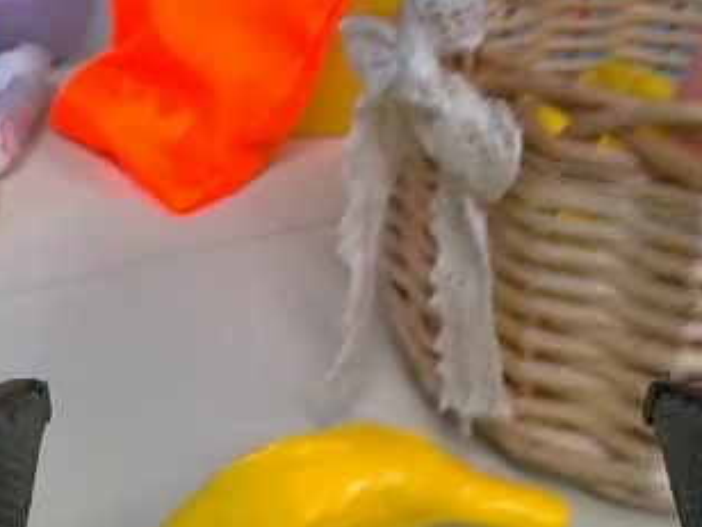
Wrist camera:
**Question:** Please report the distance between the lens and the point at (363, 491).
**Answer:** 20.2 centimetres

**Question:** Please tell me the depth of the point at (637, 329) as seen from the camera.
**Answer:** 21.2 centimetres

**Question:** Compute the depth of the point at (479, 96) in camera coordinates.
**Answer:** 20.3 centimetres

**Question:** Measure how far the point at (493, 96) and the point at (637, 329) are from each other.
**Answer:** 6.3 centimetres

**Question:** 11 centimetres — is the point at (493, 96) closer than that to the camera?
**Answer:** No

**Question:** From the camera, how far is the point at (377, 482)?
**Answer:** 20.5 centimetres

